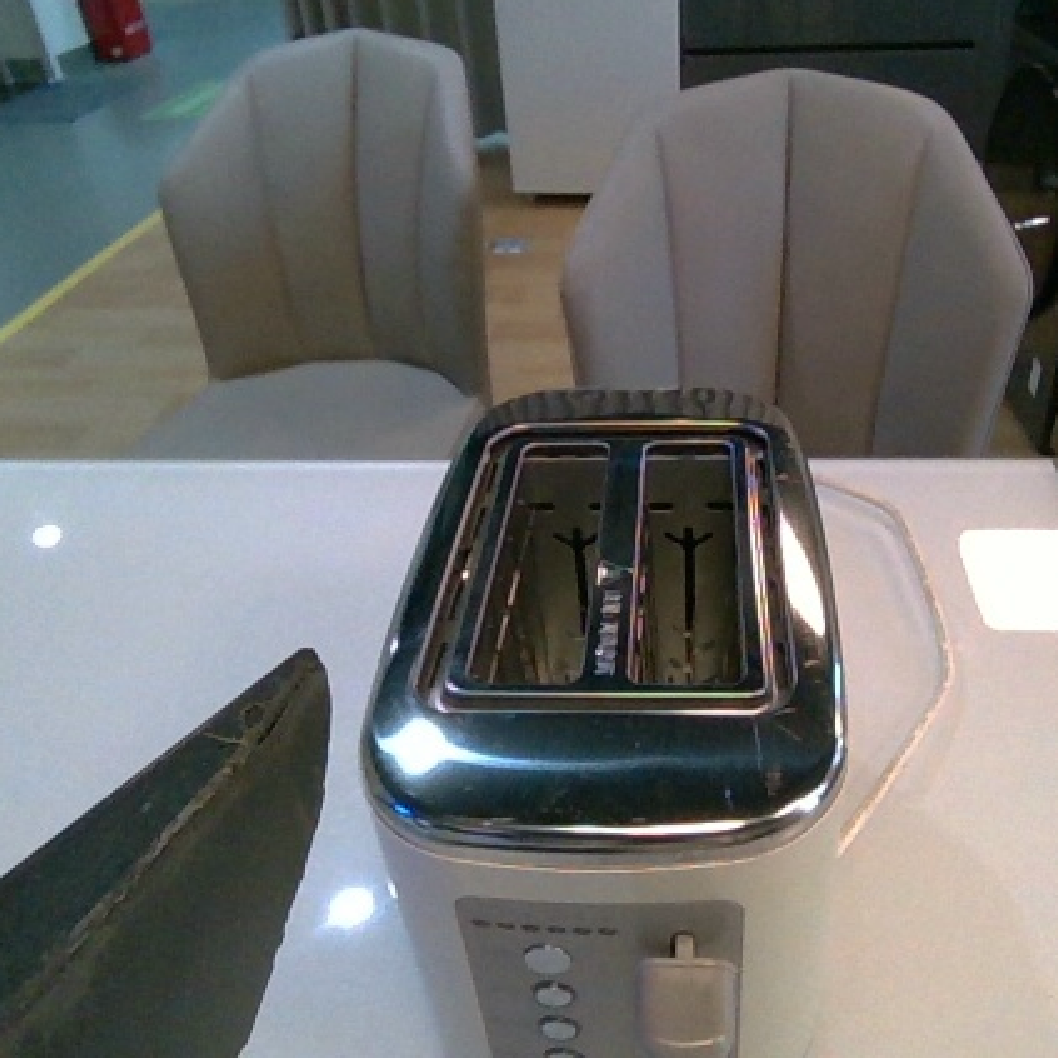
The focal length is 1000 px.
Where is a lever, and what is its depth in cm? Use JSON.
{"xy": [686, 994], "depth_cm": 29.8}
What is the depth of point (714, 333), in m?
1.132
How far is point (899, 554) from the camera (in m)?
0.667
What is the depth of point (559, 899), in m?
0.279
